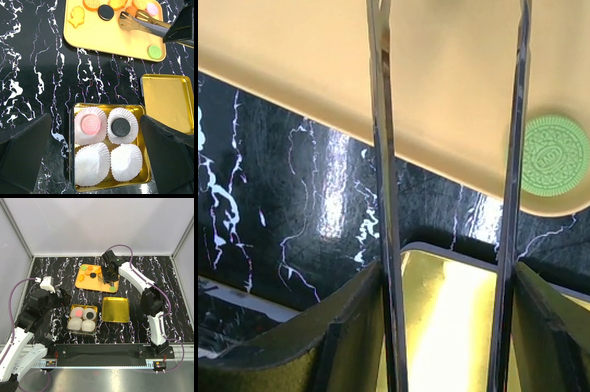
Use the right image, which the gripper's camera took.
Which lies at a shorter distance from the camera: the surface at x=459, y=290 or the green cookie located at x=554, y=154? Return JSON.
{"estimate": "green cookie located at x=554, y=154"}
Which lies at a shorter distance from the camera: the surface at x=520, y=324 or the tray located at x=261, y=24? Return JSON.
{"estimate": "surface at x=520, y=324"}
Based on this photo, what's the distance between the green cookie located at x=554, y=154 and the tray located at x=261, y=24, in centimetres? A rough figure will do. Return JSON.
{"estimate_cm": 17}
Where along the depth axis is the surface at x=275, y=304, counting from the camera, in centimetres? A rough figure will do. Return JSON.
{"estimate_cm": 31}
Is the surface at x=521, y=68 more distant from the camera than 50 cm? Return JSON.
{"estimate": false}
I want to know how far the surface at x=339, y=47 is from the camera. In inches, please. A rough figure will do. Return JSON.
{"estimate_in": 9}
